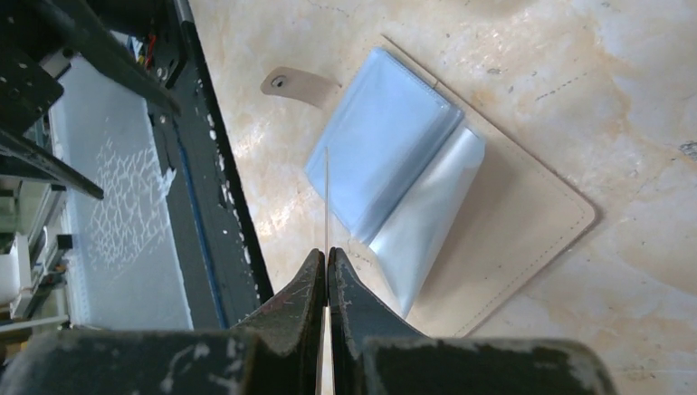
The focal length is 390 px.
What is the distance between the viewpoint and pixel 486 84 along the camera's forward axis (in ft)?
0.645

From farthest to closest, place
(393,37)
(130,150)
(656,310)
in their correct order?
(130,150) > (393,37) > (656,310)

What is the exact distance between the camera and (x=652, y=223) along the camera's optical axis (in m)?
0.152

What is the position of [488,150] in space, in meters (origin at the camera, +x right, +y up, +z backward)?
(0.069, 0.023, -0.195)

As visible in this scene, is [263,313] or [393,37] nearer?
[263,313]

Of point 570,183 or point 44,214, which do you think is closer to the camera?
point 570,183

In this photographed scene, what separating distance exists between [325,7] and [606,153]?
0.659ft

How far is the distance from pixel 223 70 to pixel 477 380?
0.382 meters

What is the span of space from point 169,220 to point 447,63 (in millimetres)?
344

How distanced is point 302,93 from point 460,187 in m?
0.142

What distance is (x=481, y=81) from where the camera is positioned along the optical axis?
0.198 m

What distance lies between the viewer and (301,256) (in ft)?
0.945

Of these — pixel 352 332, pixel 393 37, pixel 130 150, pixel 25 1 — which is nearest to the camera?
pixel 352 332

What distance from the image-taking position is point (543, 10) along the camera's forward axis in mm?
179

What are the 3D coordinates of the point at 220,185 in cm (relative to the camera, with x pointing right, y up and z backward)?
(-12.1, 1.2, -36.6)

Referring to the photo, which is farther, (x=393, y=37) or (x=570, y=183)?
(x=393, y=37)

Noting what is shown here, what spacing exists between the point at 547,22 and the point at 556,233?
95 millimetres

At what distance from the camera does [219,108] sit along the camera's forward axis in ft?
1.235

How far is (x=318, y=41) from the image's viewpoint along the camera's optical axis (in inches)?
10.97

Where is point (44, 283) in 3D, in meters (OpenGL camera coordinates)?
(-0.628, -0.176, -0.782)

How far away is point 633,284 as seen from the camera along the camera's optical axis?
6.13 inches

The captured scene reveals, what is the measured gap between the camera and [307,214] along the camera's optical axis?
28.4cm

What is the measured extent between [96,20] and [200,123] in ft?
0.703
